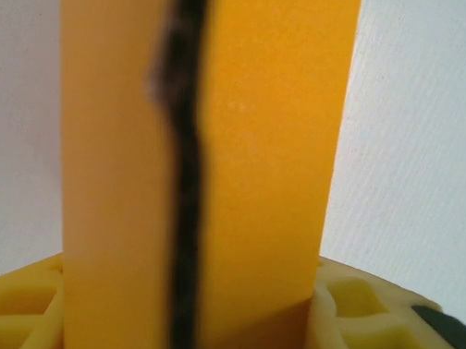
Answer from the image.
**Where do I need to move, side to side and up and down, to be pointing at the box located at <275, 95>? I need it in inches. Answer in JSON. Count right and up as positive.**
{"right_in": 1, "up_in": 2}

